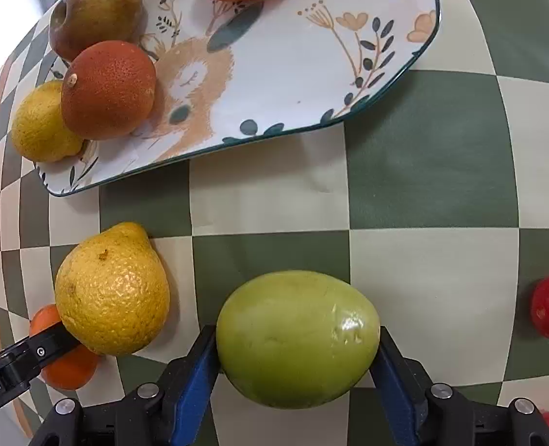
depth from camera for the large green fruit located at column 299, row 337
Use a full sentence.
From the lens, the large green fruit located at column 299, row 337 is about 3.2 in away.
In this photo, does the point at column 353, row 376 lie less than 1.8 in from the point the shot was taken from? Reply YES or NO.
NO
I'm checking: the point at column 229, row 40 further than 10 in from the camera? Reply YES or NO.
NO
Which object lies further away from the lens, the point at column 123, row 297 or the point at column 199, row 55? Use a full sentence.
Comparing the point at column 199, row 55 and the point at column 123, row 297, the more distant object is the point at column 199, row 55.
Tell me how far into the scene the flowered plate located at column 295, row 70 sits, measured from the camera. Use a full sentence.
The flowered plate located at column 295, row 70 is at a depth of 4.8 in.
